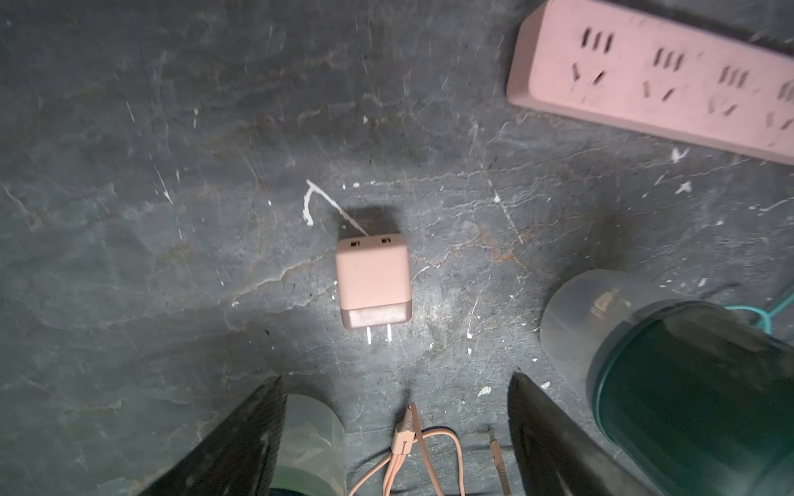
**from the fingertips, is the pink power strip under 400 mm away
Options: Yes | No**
Yes

